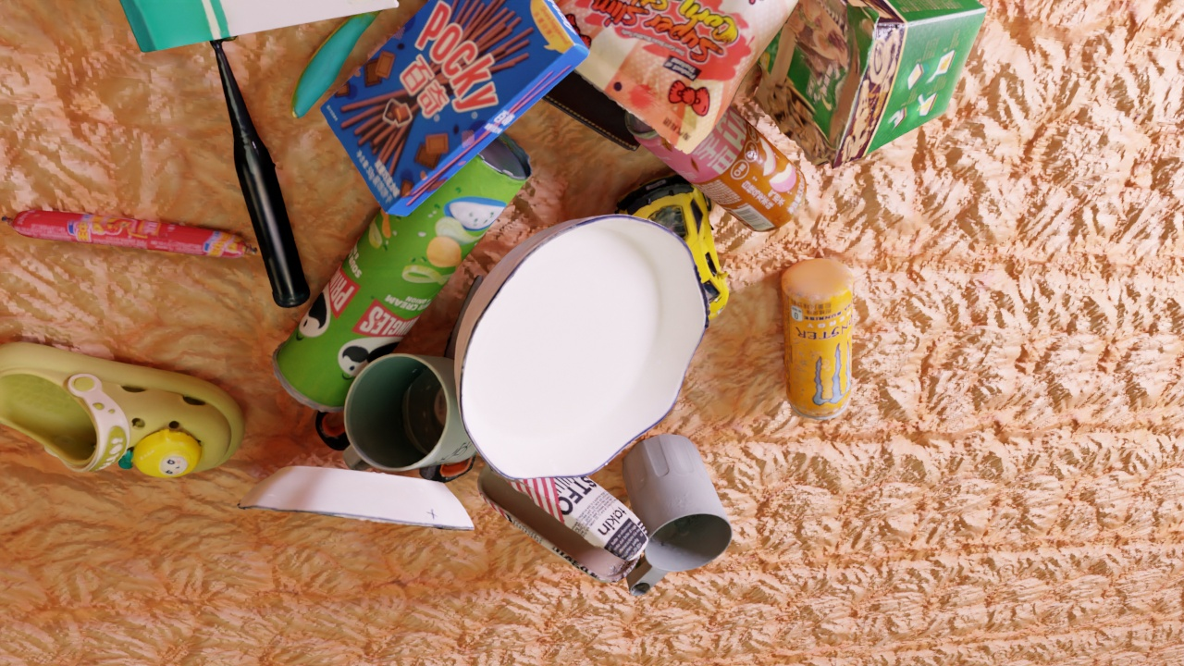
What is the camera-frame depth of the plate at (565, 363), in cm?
60.8
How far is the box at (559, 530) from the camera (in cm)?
75.9
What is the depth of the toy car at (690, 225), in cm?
66.8
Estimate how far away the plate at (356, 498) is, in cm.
66.5
